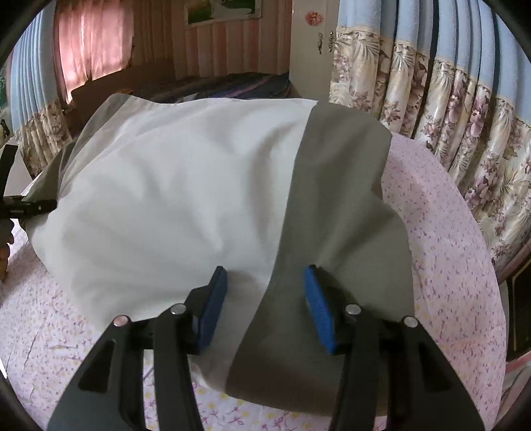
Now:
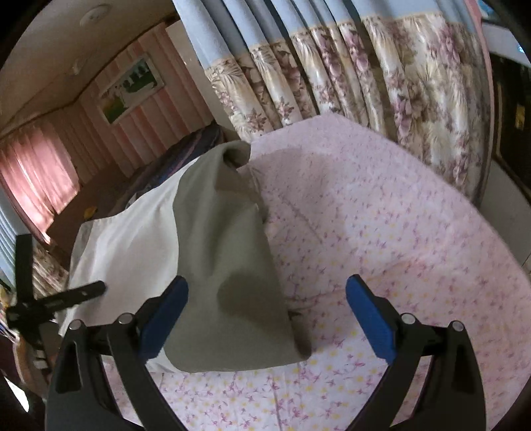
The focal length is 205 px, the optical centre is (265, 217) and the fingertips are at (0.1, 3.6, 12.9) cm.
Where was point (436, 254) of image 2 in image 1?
[479, 347]
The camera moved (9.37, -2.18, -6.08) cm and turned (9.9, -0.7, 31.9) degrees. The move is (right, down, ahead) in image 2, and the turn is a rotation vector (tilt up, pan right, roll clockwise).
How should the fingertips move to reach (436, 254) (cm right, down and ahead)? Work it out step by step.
In image 1: (479, 347)
Lens distortion: too large to triangulate
Depth ≈ 11.6 cm
Right of the camera ≈ 13.3 cm
Down from the camera ≈ 2.9 cm
From the fingertips = (right, down, depth) - fingertips = (13.3, 2.9, 11.6) - (0.1, 3.6, 12.9) = (13.2, -0.7, -1.3) cm
Between the fingers? no
